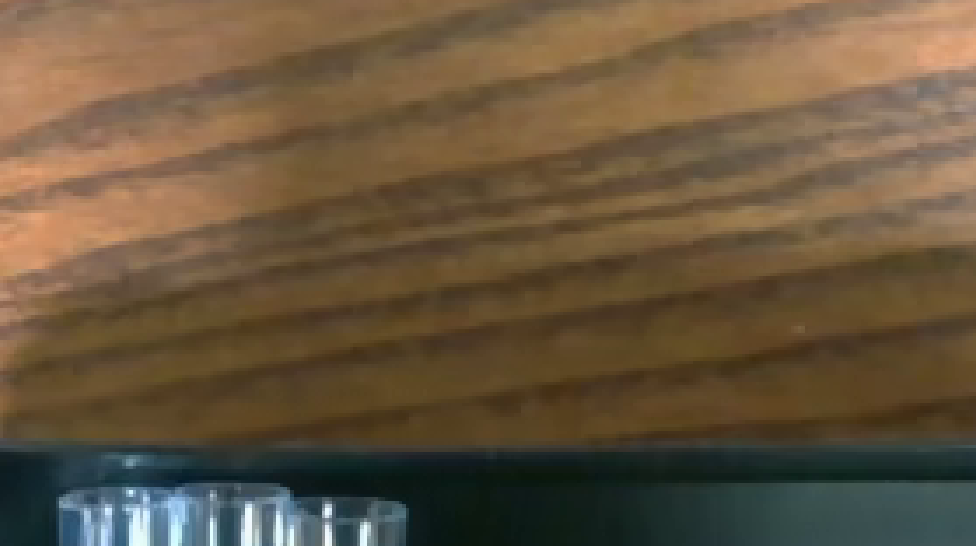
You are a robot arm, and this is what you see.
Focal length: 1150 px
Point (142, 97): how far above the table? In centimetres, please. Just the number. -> 0.0
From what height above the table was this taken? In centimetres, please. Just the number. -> 15.9
